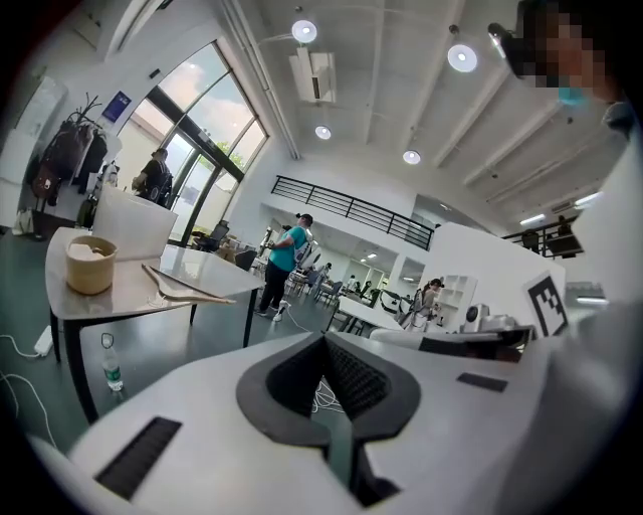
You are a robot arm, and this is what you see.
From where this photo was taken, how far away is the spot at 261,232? ~628.0 cm
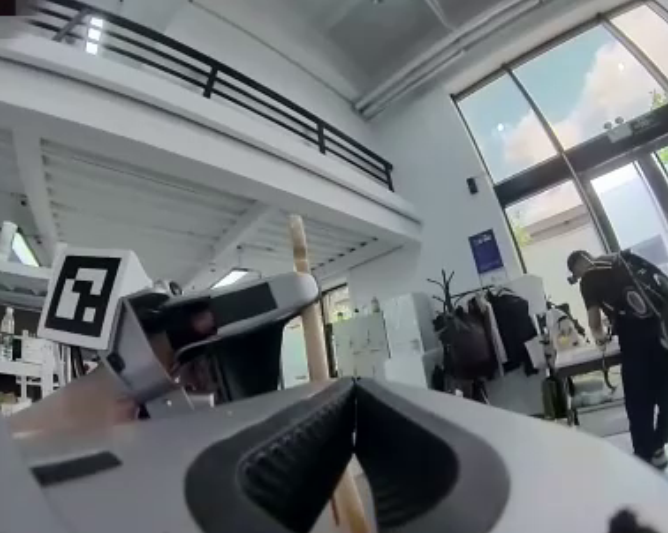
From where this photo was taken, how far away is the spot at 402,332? ~287.4 cm
